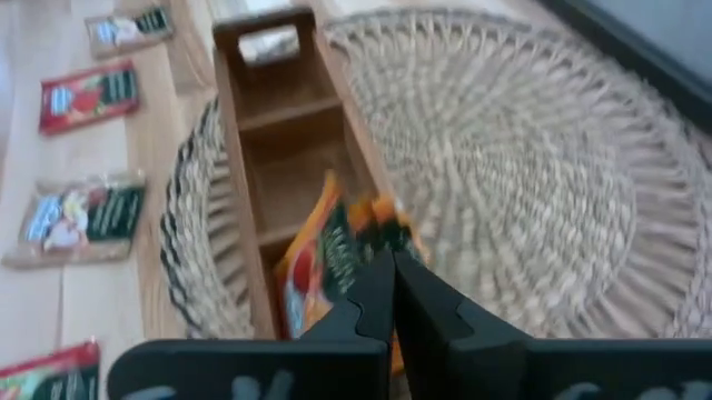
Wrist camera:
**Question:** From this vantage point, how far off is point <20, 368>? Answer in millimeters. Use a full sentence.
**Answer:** From where the picture was taken, point <20, 368> is about 191 millimeters away.

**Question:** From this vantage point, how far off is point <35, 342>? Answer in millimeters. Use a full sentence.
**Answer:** From where the picture was taken, point <35, 342> is about 200 millimeters away.

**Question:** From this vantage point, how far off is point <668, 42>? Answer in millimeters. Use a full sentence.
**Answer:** From where the picture was taken, point <668, 42> is about 297 millimeters away.

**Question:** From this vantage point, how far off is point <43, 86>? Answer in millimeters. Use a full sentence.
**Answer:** From where the picture was taken, point <43, 86> is about 312 millimeters away.

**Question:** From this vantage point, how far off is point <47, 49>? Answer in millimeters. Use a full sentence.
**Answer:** From where the picture was taken, point <47, 49> is about 344 millimeters away.

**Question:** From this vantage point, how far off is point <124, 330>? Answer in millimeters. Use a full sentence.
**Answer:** From where the picture was taken, point <124, 330> is about 202 millimeters away.

